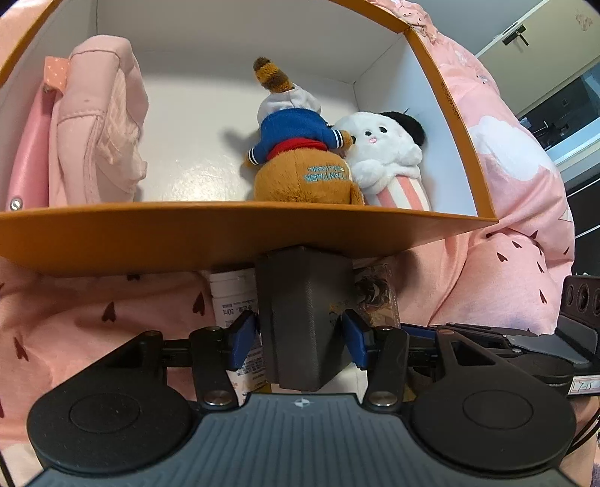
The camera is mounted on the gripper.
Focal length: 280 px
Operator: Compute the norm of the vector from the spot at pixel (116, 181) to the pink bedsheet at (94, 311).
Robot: 7.4 cm
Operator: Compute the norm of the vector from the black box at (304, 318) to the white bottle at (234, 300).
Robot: 6.6 cm
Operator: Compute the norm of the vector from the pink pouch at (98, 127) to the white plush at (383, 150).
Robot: 18.6 cm
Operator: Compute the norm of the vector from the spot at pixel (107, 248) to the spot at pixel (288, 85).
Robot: 15.8 cm
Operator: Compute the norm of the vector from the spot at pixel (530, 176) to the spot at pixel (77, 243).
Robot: 41.8 cm
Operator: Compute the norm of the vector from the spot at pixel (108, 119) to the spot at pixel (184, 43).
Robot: 16.6 cm
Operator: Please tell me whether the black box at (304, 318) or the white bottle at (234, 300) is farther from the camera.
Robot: the white bottle
